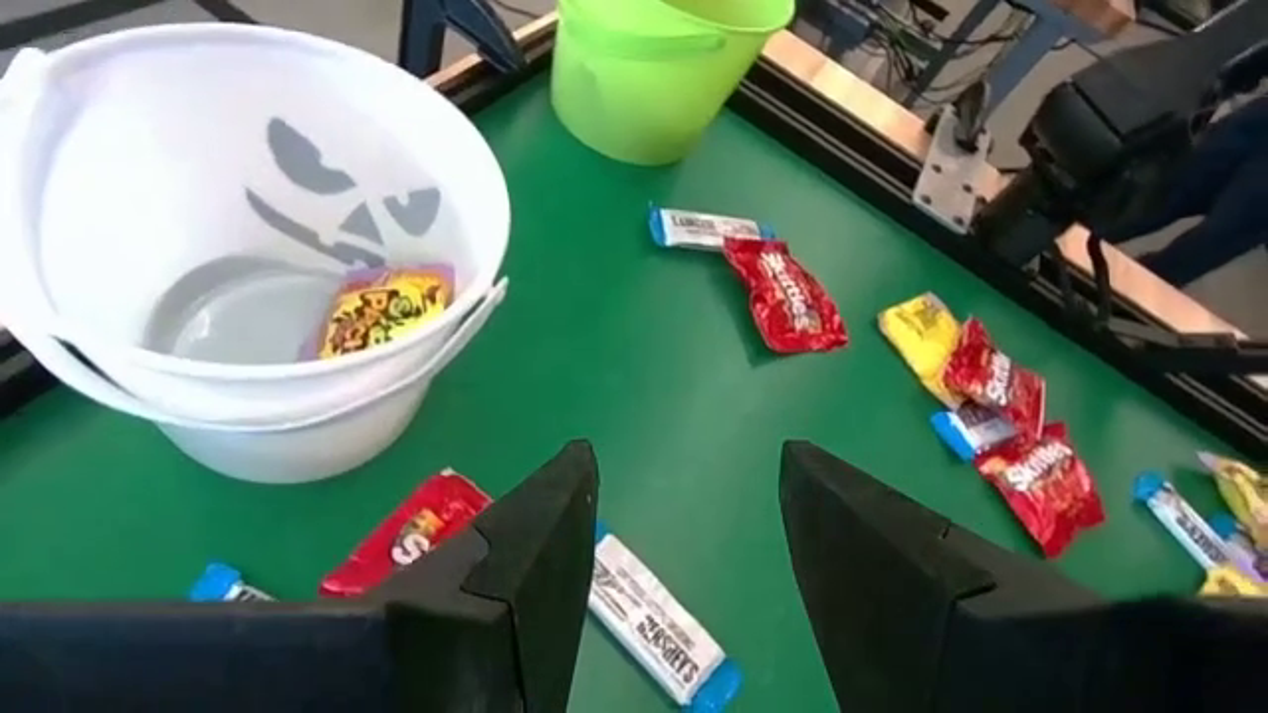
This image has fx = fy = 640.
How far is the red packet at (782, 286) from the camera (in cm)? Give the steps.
Actual span ≈ 8.0 cm
Edge pixels: (761, 239), (811, 349)
Span in pixels = √((811 - 761)² + (349 - 239)²) = 121 px
Depth = focal length × actual span / span in pixels = 640 × 8.0 / 121 = 42.3 cm
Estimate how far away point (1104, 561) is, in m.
0.390
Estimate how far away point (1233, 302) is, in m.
2.185
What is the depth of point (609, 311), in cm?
36.6
